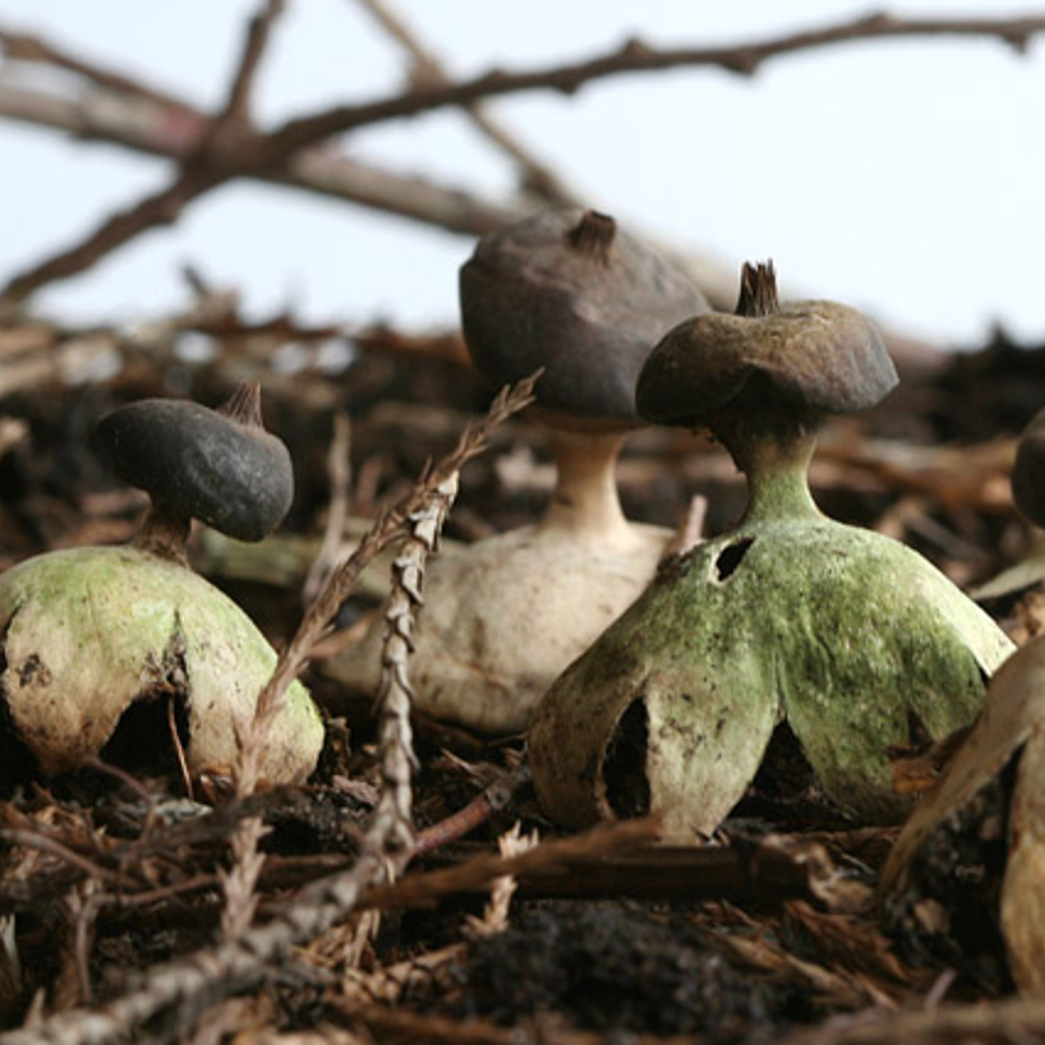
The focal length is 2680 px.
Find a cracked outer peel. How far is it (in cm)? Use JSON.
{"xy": [761, 670], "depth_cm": 16.6}
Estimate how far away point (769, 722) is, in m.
0.165
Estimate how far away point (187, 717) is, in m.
0.173
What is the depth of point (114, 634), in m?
0.172
